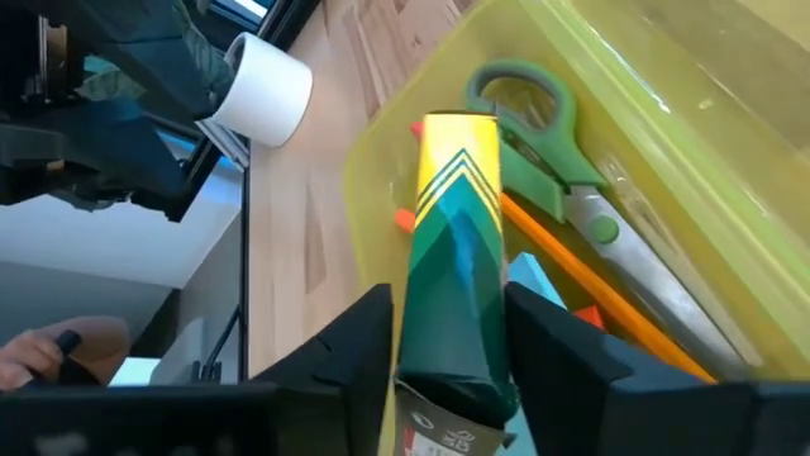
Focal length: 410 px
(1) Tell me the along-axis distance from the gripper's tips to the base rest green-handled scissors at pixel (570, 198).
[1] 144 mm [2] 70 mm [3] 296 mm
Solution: 2
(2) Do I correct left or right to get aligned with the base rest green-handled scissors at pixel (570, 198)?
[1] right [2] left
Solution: 1
